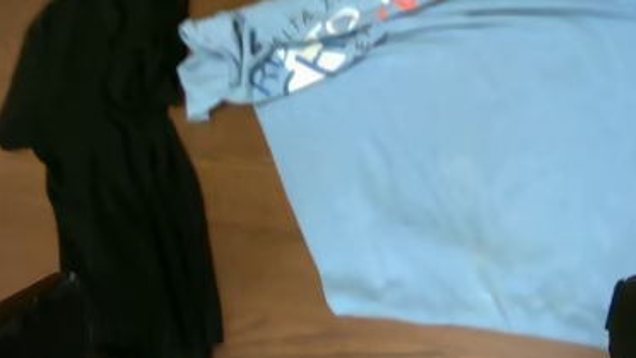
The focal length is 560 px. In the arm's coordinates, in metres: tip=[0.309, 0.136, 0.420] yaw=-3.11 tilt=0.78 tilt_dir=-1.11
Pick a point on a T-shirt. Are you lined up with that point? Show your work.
T-shirt: pixel (534, 146)
Spot straight below the gripper: (540, 260)
Offset right in the image ≈ 0.002 m
Offset up in the image ≈ 0.100 m
Image right, in the arm's axes = (cos(yaw), sin(yaw)) = (cos(-3.11), sin(-3.11)) = (-1.000, -0.032)
Image up, in the arm's axes = (-sin(yaw), cos(yaw)) = (0.032, -1.000)
Move = offset right × image right + offset up × image up = 0.002 × (-1.000, -0.032) + 0.100 × (0.032, -1.000) = (0.001, -0.100) m
Goal = tip + move = (0.309, 0.136) + (0.001, -0.100) = (0.310, 0.036) m
Length of the move = √(0.001² + (-0.100)²) = 0.100 m
Lined up (within 0.02 m)? 0.100 ≥ 0.02, so no
